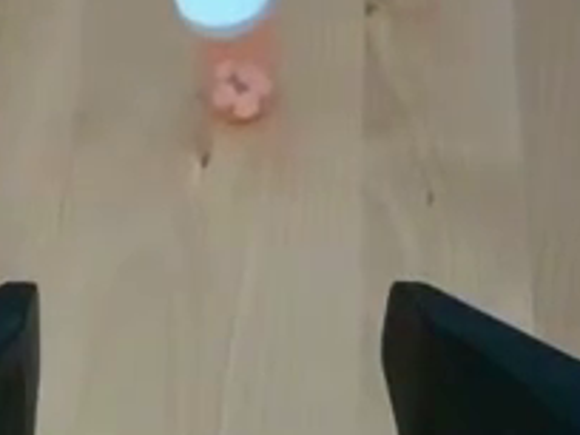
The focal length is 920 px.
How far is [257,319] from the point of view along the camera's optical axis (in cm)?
27.7

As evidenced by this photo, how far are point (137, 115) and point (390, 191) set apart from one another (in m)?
0.086

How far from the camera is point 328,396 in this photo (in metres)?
0.269

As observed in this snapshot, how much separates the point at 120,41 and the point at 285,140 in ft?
0.229

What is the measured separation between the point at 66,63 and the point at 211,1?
0.087 meters

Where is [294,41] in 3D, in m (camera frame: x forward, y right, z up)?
(0.312, 0.000, 0.059)

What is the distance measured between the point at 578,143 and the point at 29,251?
0.565 ft

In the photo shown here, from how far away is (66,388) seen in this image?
271 mm

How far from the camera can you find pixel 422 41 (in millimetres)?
311

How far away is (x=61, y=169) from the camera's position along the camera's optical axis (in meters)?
0.297

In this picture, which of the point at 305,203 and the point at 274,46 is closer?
the point at 305,203

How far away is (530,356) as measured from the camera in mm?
89

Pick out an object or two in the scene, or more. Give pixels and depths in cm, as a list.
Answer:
- small pink bottle (223, 27): 24.4 cm

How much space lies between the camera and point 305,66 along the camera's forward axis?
0.309m

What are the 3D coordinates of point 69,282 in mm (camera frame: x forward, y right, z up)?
(283, -69, -21)

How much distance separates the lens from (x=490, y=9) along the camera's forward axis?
0.314 metres
